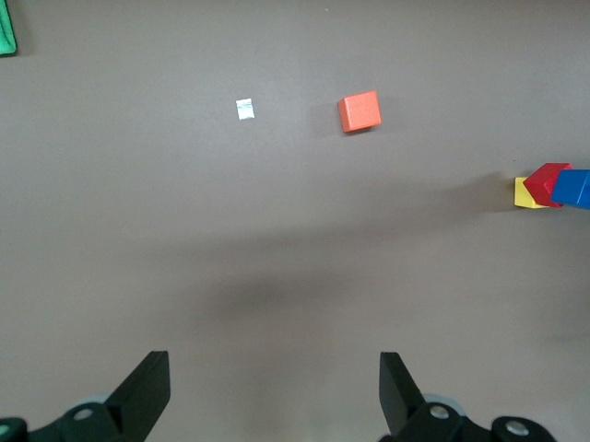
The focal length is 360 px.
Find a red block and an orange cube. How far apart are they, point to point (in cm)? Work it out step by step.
Red block: pixel (541, 181), depth ≈ 54.6 cm
Orange cube: pixel (359, 108), depth ≈ 53.2 cm
Gap in the image plane ≈ 30.3 cm
Depth gap = 54.6 - 53.2 = 1.4 cm
Total distance = sqrt(gap in the image plane^2 + depth gap^2) = sqrt(30.3^2 + 1.4^2) = 30.3 cm
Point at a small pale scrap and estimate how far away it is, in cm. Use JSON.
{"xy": [244, 105], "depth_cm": 56.4}
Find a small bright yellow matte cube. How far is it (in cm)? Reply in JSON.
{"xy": [523, 198], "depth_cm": 61.1}
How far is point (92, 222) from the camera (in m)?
0.575
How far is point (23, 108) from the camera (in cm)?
53.7
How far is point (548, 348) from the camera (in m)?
0.687
